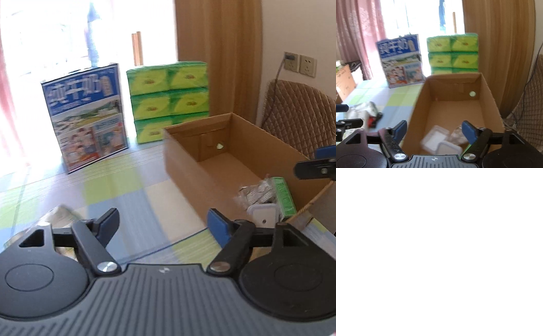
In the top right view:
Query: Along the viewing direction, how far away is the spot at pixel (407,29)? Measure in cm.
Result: roughly 152.0 cm
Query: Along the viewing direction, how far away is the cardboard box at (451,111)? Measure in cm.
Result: roughly 45.4 cm
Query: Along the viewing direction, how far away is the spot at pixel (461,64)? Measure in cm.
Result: roughly 57.8 cm
